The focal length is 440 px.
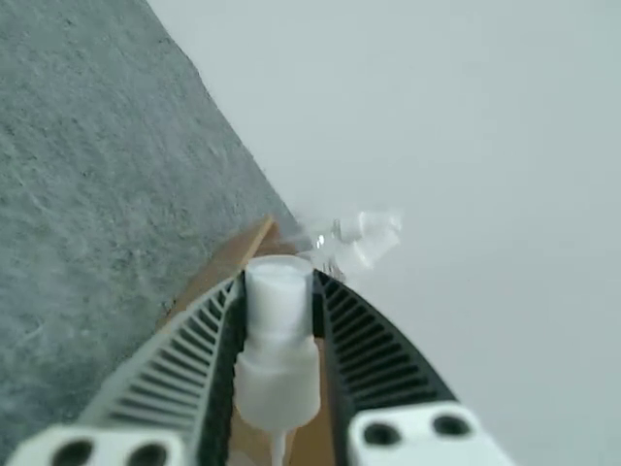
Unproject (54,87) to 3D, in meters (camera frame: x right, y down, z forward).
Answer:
(-0.151, -0.088, 0.259)

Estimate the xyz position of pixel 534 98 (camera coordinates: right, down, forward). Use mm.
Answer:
(214, -132, 421)

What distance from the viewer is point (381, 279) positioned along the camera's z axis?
1.781ft

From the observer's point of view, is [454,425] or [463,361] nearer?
[454,425]

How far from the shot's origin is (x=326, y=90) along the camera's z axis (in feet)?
1.503

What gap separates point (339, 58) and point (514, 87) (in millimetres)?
172

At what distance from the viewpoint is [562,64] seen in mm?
410

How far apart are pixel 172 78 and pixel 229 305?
1.028ft

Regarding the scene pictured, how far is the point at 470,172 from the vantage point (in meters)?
0.460

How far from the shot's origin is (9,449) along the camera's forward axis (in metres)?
0.166

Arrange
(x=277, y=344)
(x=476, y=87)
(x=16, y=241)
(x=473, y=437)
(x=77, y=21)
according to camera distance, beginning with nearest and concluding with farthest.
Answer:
1. (x=473, y=437)
2. (x=277, y=344)
3. (x=16, y=241)
4. (x=77, y=21)
5. (x=476, y=87)

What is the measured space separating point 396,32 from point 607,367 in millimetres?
464

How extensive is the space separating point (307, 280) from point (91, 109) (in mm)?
219

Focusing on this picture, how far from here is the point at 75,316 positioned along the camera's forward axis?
0.208 m

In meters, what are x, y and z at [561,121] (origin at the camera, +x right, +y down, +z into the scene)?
(0.242, -0.111, 0.425)

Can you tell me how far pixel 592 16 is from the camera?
396 millimetres

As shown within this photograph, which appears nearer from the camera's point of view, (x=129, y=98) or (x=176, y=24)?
(x=129, y=98)

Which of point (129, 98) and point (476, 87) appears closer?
point (129, 98)

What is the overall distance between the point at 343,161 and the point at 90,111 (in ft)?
0.899

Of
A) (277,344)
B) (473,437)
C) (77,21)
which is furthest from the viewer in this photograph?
(77,21)

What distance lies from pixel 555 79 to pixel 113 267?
41.4cm

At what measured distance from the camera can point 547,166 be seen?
1.450 feet

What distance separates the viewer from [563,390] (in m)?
0.558
